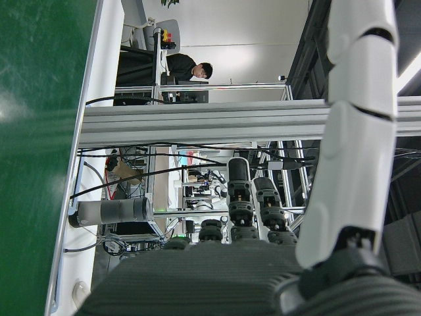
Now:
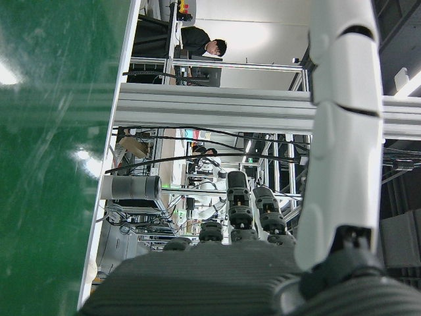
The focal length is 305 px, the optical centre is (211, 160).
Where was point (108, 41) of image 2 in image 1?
[66, 67]
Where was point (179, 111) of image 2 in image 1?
[149, 129]
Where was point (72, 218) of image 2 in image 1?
[33, 225]
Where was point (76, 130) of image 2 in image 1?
[33, 144]
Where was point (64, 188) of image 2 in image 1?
[23, 196]
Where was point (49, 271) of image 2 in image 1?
[9, 270]
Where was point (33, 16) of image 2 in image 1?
out of view
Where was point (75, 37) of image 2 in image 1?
[28, 65]
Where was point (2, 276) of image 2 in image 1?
out of view
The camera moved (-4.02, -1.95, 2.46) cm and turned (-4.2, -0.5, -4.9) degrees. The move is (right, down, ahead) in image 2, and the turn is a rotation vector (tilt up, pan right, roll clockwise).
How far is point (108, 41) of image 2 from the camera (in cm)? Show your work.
Same point in image 1: (66, 67)
Lens distortion: small
Without the rotation = (66, 67) rotated by (4.2, 0.5, 4.9) degrees = (75, 30)
Disparity in x = 75 - 108 = -33 px
Pixels from centre = 75 - 211 = -136 px
Depth = (focal length * move right - pixels from centre * move ahead) / disparity = (305 * (-4.02) - (-136) * 2.46) / (-33) = (-1226.1 - (-334.56)) / (-33) = -891.54 / (-33) = 27.0 cm
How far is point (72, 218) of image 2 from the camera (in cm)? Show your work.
Same point in image 1: (33, 225)
Lens distortion: small
Without the rotation = (33, 225) rotated by (4.2, 0.5, 4.9) degrees = (35, 187)
Disparity in x = 35 - 72 = -37 px
Pixels from centre = 35 - 211 = -176 px
Depth = (focal length * move right - pixels from centre * move ahead) / disparity = (305 * (-4.02) - (-176) * 2.46) / (-37) = (-1226.1 - (-432.96)) / (-37) = -793.14 / (-37) = 21.4 cm
